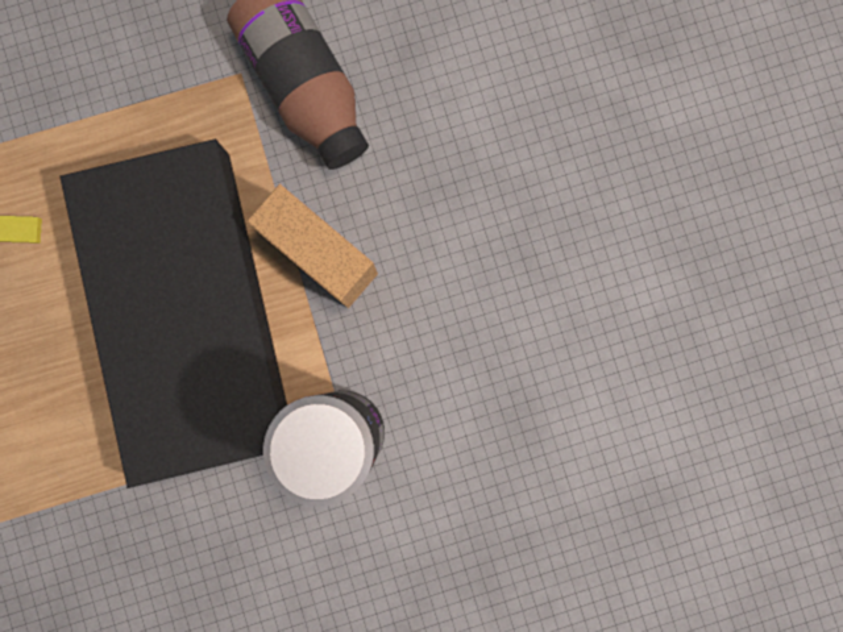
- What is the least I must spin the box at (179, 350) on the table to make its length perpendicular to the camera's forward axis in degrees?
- 76 deg
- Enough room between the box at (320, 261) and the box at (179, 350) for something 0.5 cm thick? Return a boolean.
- true
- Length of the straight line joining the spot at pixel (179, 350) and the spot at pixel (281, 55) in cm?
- 18.8 cm
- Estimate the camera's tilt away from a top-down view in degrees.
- 4 deg
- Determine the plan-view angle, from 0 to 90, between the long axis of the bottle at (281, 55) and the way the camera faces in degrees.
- 31 deg
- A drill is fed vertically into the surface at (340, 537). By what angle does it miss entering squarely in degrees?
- 0 deg
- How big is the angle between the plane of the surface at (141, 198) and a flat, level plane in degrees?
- 0 deg
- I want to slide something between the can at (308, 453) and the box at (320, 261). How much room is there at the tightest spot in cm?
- 5.3 cm
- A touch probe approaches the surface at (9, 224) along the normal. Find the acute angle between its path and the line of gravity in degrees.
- 0 deg
